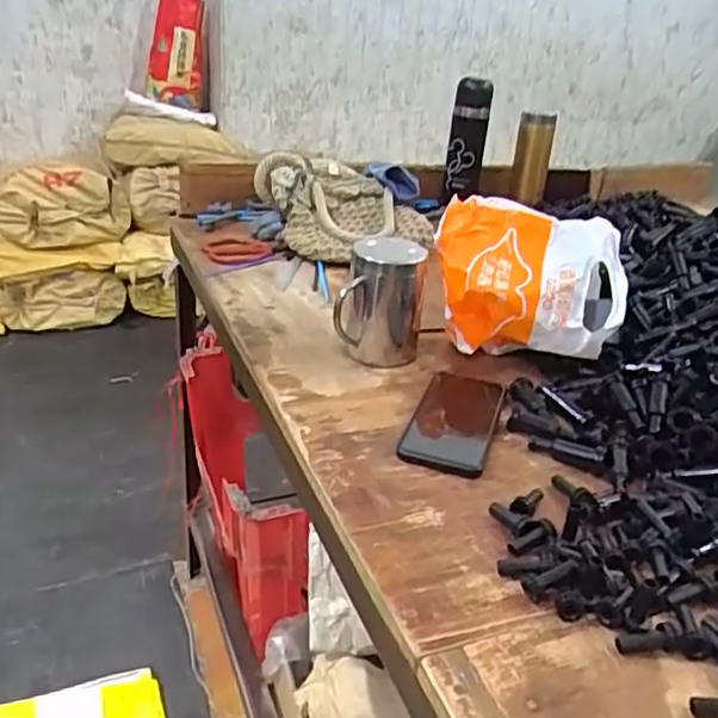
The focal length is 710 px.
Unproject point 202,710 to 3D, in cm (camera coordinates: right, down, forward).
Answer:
(-26.0, 58.2, 117.7)

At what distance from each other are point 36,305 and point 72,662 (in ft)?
4.263

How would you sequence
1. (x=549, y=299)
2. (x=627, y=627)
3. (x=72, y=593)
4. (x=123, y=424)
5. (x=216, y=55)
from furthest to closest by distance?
1. (x=216, y=55)
2. (x=123, y=424)
3. (x=72, y=593)
4. (x=549, y=299)
5. (x=627, y=627)

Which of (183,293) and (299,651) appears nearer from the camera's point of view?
(299,651)

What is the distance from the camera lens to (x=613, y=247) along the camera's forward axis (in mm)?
733

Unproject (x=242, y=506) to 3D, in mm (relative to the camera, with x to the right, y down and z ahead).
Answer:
(-148, 187, 902)

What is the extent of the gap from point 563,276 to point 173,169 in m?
1.749

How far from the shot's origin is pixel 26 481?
164.1 cm

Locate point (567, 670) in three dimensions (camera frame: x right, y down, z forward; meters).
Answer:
(0.125, 0.187, 0.426)

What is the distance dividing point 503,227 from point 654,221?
0.437 metres

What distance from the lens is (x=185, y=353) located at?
1.124m

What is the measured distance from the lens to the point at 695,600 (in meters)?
0.480

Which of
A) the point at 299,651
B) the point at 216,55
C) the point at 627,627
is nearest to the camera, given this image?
the point at 627,627

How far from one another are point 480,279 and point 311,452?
253 mm

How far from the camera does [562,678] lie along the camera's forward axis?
42.1cm

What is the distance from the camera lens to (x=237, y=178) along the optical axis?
1.095 m

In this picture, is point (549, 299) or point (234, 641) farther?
point (234, 641)

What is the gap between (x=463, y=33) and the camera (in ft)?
8.320

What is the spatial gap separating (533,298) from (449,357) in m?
0.119

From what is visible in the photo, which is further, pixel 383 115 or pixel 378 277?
pixel 383 115

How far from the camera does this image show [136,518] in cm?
153.1

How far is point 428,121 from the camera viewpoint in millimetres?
2774

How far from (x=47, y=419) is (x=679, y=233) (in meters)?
1.550
